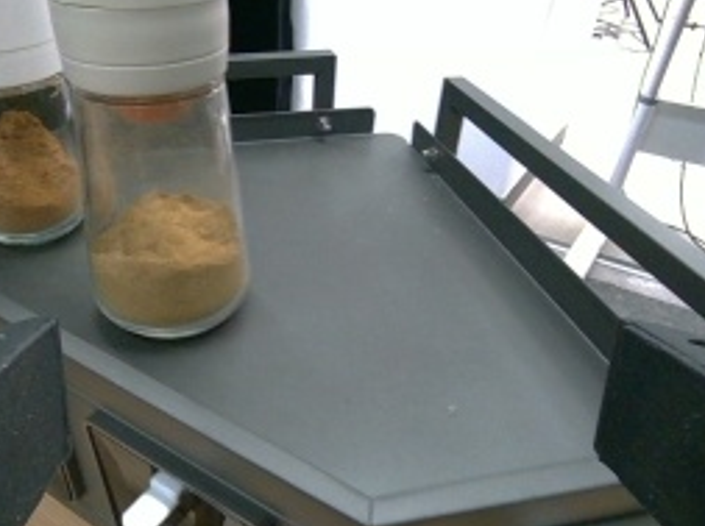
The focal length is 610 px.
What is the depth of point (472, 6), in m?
1.628
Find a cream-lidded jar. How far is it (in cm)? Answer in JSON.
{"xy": [140, 23], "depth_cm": 16.8}
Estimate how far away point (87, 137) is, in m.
0.195
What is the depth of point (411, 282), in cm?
25.9
